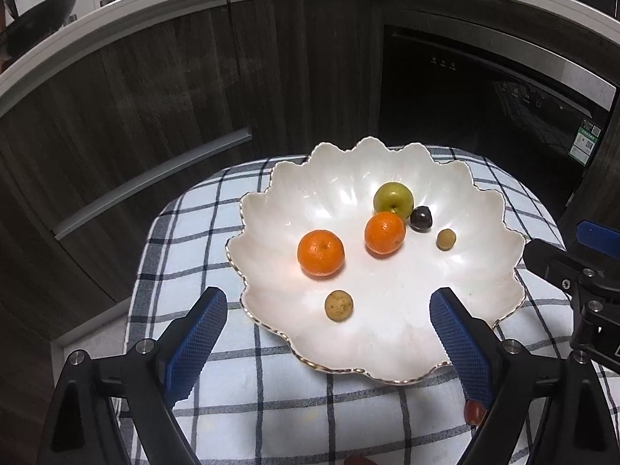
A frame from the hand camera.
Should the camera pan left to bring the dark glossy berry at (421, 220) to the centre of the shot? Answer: No
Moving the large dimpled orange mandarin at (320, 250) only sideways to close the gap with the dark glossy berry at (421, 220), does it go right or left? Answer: Right
